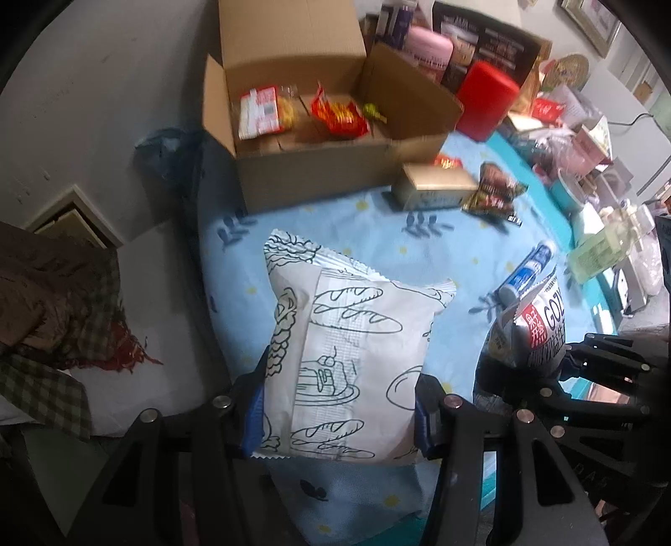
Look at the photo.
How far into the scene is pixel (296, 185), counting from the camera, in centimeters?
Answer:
23.7 centimeters
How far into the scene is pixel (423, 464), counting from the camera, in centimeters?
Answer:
17.3 centimeters
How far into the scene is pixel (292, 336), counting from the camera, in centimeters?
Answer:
9.1 centimeters
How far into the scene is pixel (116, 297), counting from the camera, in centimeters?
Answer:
46.0 centimeters
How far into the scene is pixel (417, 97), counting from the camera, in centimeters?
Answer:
26.0 centimeters
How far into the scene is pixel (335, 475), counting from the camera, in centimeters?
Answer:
16.5 centimeters
